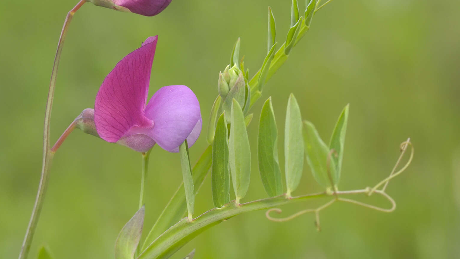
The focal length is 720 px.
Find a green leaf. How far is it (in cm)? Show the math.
Pixel: (294, 145)
Edge pixels: (290, 195), (292, 94)
Apparent span = sqrt((292 - 290)^2 + (195 - 94)^2) = 101 px
True span: about 2.5 cm
Distance = focal length * true span / apparent span = 720 * 2.5 / 101 = 17.8 cm
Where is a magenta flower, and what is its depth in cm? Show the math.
Pixel: (144, 114)
Edge pixels: (104, 79), (194, 141)
Apparent span = sqrt((194 - 104)^2 + (141 - 79)^2) = 109 px
True span: about 2.5 cm
Distance = focal length * true span / apparent span = 720 * 2.5 / 109 = 16.5 cm
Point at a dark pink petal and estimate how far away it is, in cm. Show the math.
Pixel: (125, 95)
Edge pixels: (106, 140), (151, 36)
Apparent span = sqrt((151 - 106)^2 + (140 - 36)^2) = 113 px
True span: about 2.6 cm
Distance = focal length * true span / apparent span = 720 * 2.6 / 113 = 16.6 cm
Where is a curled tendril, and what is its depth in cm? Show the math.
Pixel: (356, 191)
Edge pixels: (269, 220), (412, 158)
Apparent span = sqrt((412 - 269)^2 + (220 - 158)^2) = 156 px
True span: about 3.6 cm
Distance = focal length * true span / apparent span = 720 * 3.6 / 156 = 16.6 cm
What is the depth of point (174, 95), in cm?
16.8
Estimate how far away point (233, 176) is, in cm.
17.4
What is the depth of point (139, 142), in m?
0.170
